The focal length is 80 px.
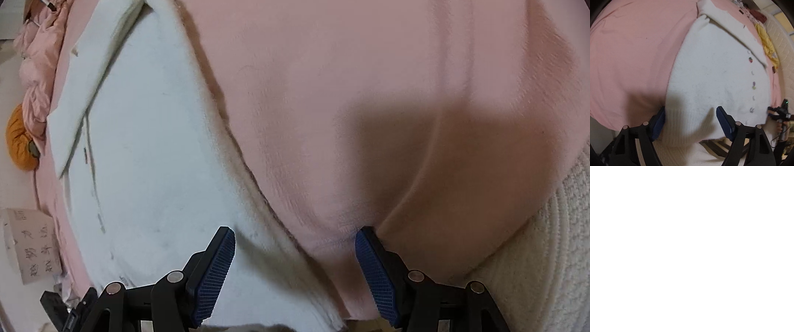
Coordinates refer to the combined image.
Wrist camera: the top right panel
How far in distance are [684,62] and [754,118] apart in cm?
30.6

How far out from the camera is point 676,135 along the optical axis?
0.350 ft

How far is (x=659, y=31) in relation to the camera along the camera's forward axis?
0.400 ft

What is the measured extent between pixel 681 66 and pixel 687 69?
11 mm

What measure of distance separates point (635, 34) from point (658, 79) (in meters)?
0.117

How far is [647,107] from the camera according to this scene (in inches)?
4.01

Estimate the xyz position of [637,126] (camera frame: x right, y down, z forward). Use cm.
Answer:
(-8.6, 6.3, 9.1)

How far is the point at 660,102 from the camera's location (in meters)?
0.110

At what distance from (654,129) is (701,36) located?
0.641 feet

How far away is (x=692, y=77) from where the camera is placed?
132mm

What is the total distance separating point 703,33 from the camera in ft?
0.526

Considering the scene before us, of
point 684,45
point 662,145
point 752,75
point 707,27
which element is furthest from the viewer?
point 752,75

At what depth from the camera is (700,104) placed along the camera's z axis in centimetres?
13.0

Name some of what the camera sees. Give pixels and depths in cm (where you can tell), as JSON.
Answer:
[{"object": "white fuzzy cardigan", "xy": [711, 71], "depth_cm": 15.0}, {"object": "yellow garment", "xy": [768, 46]}, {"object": "pink bed cover", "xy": [632, 53], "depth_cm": 10.0}]

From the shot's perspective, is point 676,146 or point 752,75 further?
point 752,75

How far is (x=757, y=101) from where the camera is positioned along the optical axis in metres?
0.218

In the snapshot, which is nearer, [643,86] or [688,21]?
[643,86]

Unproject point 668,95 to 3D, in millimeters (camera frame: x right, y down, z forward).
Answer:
(-35, 14, 114)
